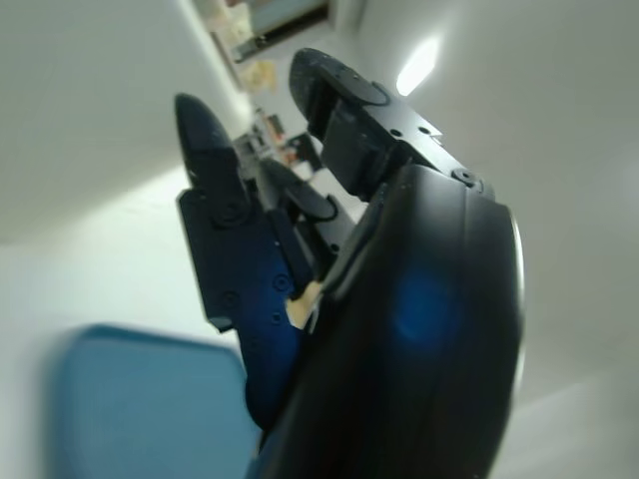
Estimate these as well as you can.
**What's the depth of point (173,22) in this frame?
A. 12.4 centimetres
B. 23.2 centimetres**
A

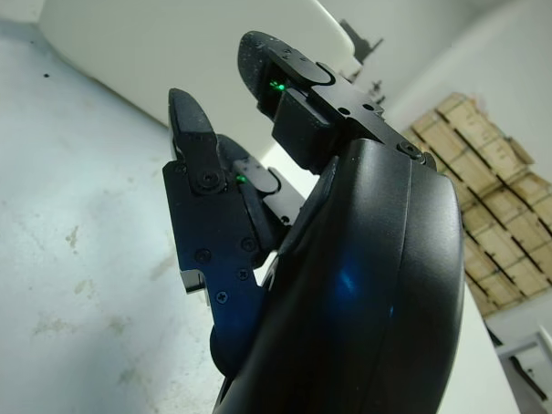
**What's the depth of point (188,232) in this frame?
A. 7.5 centimetres
B. 16.0 centimetres**
A

